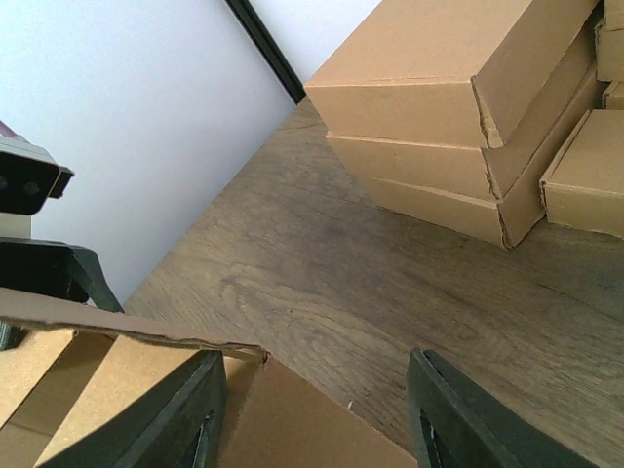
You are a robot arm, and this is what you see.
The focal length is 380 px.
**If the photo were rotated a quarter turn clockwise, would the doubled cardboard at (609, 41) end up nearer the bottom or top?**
Bottom

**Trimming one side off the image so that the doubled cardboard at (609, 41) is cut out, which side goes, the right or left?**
Right

